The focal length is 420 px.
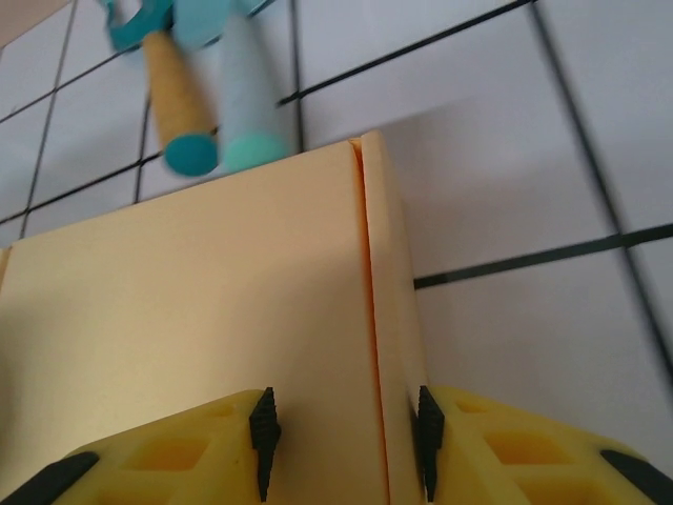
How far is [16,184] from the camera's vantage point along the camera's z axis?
11.07 inches

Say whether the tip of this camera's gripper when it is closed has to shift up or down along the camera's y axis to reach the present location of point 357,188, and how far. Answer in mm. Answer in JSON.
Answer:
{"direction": "up", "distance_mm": 53}

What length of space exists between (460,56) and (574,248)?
0.087 meters

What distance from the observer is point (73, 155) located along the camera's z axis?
0.854ft

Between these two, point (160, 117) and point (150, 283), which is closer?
point (150, 283)

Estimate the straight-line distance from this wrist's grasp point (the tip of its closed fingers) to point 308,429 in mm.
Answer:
10

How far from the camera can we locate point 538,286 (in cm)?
12.1

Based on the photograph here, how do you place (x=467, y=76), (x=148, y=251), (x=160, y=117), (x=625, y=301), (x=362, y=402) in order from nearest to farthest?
(x=362, y=402) → (x=625, y=301) → (x=148, y=251) → (x=467, y=76) → (x=160, y=117)

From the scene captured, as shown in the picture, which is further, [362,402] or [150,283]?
[150,283]

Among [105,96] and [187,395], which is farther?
[105,96]

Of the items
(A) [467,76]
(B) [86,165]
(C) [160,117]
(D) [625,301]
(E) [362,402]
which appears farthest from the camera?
(B) [86,165]

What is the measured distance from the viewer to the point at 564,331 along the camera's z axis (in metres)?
0.115

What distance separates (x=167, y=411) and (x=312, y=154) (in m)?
0.081

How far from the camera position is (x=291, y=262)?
0.361 ft

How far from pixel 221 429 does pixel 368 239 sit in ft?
0.185

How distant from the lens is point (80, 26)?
1.038ft

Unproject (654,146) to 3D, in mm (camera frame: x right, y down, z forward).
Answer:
(93, -32, 120)

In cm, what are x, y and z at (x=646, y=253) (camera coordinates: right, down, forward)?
(8.5, -0.1, 11.2)

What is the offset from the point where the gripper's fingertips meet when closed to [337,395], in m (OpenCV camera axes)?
(-0.002, -0.003, 0.001)

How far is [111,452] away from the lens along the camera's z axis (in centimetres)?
6.4

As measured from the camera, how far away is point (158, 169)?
0.217 m

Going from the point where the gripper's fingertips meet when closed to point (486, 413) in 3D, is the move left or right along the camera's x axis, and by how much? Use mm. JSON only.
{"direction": "right", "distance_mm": 25}

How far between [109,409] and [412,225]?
4.34 inches

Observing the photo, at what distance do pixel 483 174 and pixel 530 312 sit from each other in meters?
0.049

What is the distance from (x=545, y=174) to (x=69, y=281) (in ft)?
0.531

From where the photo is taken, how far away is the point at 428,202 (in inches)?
5.71

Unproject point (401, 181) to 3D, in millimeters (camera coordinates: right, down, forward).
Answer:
(24, -28, 153)
